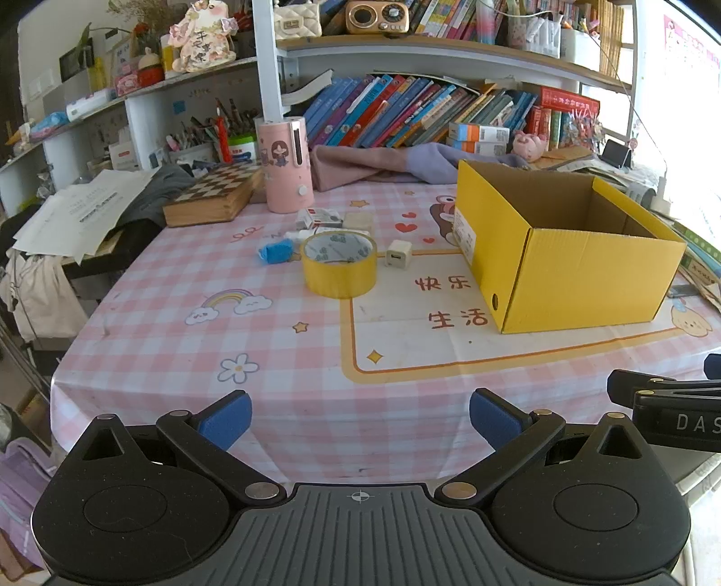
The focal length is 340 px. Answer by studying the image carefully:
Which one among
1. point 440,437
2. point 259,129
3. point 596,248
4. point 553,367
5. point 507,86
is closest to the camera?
point 596,248

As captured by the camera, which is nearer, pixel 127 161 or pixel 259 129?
pixel 259 129

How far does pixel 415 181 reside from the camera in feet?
2.220

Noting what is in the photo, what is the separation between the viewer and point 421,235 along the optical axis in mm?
489

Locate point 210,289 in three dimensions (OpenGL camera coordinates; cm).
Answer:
(-19.6, 2.7, -40.2)

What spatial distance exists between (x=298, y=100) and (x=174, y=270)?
488 millimetres

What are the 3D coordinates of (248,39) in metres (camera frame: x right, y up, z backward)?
(-0.274, 0.649, -0.576)

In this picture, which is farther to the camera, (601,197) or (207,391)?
(601,197)

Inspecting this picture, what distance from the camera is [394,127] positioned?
0.740m

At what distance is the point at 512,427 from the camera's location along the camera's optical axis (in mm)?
99

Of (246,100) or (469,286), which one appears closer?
(469,286)

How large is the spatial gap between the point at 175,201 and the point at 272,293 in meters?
0.355

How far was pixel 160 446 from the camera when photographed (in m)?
0.078

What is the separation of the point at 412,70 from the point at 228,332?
883 millimetres

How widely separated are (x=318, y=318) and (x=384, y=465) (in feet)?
0.585

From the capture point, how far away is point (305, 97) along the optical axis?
65.0 centimetres

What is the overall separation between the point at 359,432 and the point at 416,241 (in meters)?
0.287

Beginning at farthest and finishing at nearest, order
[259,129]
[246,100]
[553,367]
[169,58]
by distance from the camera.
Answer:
[246,100], [169,58], [259,129], [553,367]

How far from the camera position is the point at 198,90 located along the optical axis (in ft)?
2.633

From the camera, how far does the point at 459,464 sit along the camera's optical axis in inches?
14.01

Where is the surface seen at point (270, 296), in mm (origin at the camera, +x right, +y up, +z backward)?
(-107, 17, -384)

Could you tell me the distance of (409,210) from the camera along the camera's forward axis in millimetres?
560

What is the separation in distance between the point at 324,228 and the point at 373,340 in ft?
0.627
